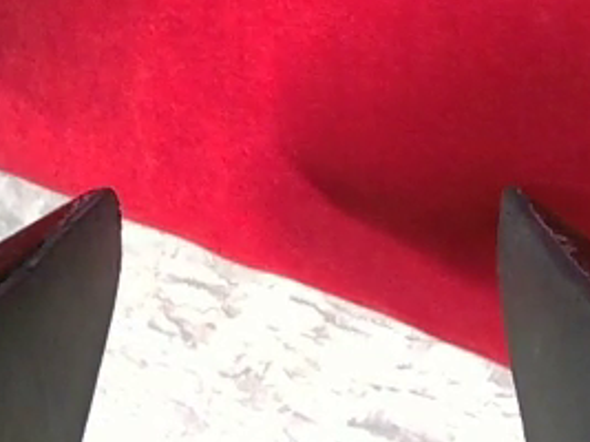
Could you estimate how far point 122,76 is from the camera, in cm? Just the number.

21.3

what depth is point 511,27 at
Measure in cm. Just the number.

15.6

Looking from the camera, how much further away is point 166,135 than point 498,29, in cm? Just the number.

5.8

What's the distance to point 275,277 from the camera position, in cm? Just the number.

24.1

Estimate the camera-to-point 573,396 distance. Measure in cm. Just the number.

10.2

